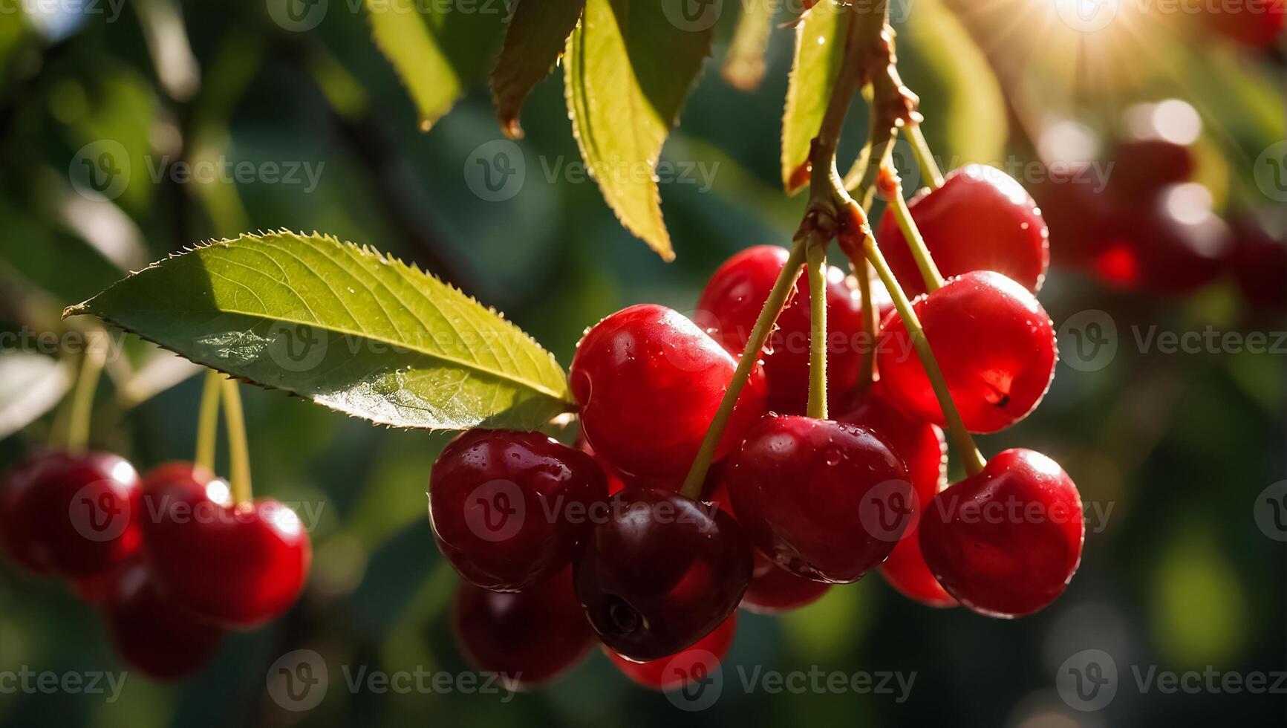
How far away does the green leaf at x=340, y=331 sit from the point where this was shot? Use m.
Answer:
about 0.177 meters
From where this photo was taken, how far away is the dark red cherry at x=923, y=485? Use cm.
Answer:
about 18.8 centimeters
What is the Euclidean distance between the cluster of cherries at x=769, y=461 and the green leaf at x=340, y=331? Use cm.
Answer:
about 5.3 centimeters
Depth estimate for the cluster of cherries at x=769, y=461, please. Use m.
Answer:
about 0.166 meters
